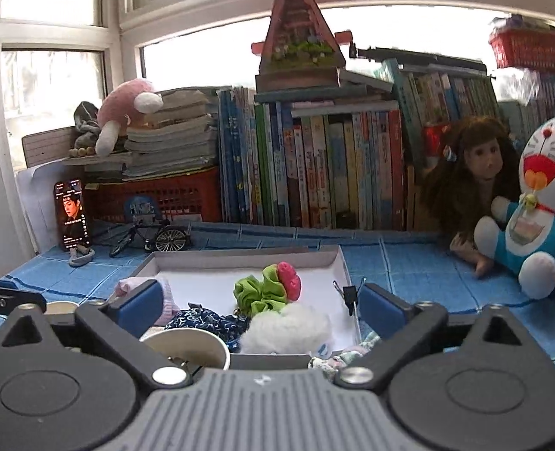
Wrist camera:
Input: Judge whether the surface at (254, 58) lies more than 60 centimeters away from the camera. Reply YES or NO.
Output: YES
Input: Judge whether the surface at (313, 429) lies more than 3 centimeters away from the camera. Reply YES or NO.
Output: YES
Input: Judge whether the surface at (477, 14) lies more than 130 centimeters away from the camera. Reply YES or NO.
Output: NO
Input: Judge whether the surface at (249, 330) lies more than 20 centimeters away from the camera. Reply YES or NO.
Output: YES
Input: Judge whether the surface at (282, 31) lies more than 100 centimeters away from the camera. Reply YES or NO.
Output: NO
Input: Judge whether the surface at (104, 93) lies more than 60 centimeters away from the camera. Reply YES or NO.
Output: YES
